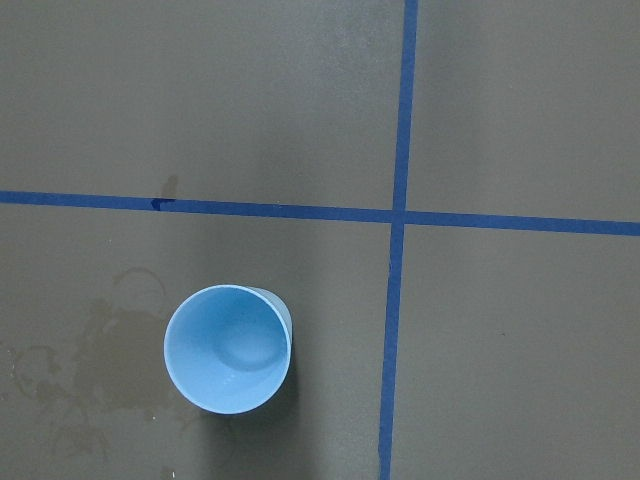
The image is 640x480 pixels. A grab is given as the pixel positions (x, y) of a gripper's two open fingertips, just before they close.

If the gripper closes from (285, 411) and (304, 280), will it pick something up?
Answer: No

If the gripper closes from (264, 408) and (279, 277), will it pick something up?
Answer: Yes

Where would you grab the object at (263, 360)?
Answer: [[194, 287], [282, 391]]

